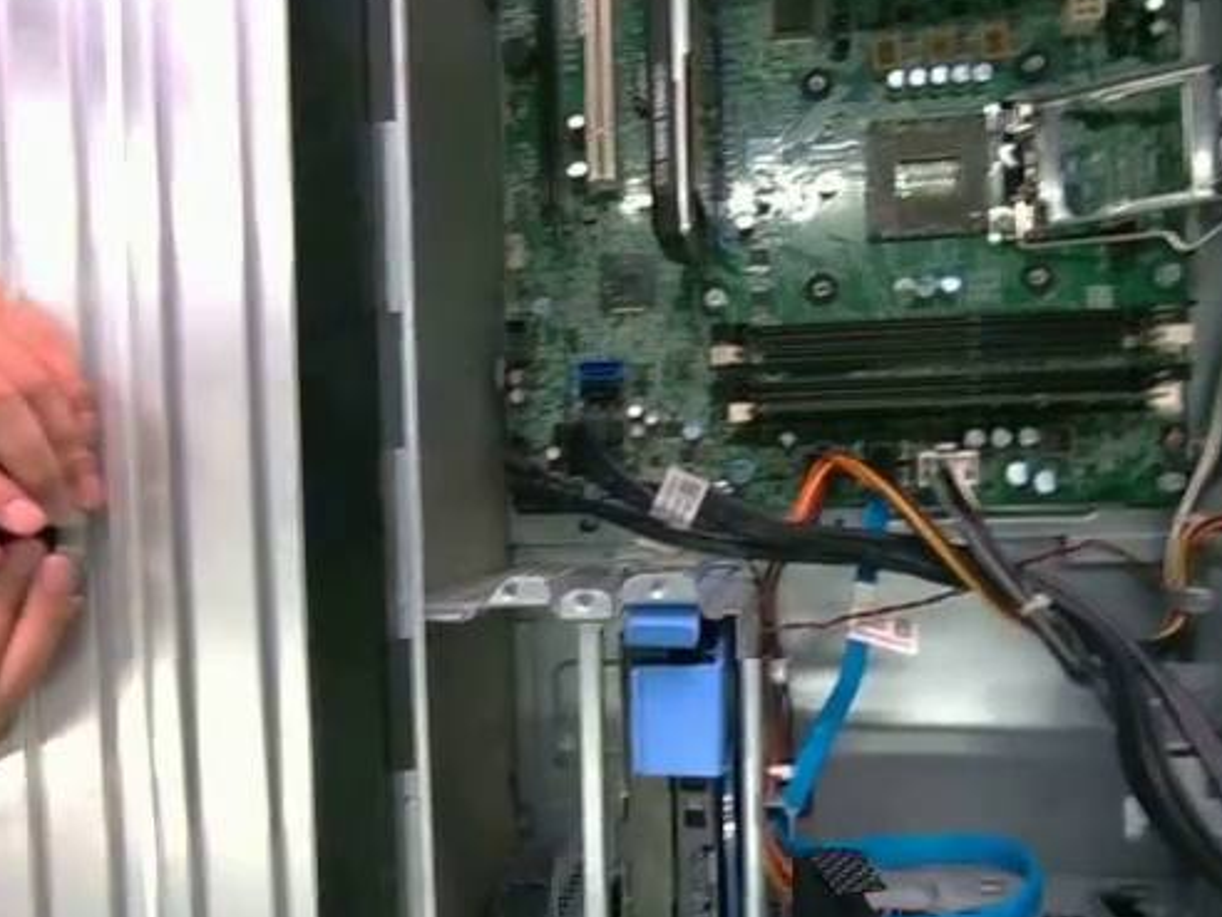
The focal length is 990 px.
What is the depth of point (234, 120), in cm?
42.2
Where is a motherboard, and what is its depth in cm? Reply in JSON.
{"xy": [858, 190], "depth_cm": 35.8}
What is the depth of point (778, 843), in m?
0.295
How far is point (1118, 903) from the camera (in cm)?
35.9
